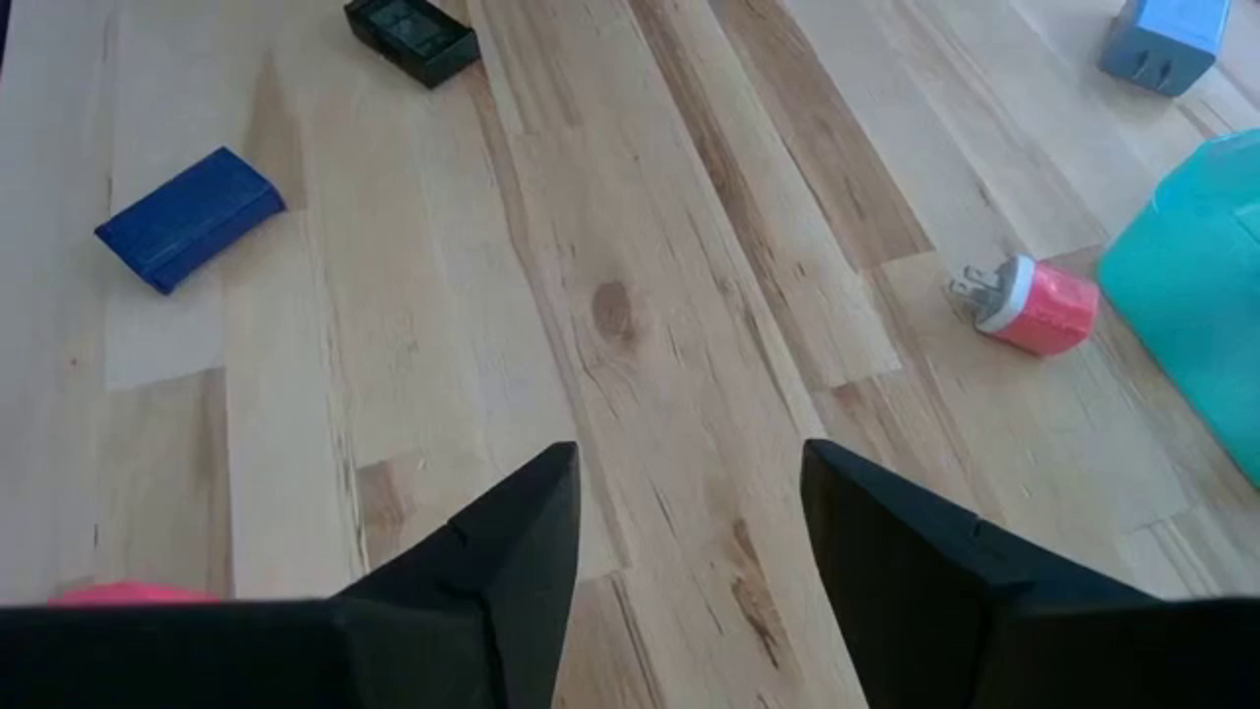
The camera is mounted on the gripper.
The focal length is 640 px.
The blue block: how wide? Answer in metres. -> Probably around 0.036 meters.
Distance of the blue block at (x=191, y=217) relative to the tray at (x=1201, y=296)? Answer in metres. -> Around 0.407 meters, point to point.
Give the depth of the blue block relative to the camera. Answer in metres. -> Maybe 0.262 meters.
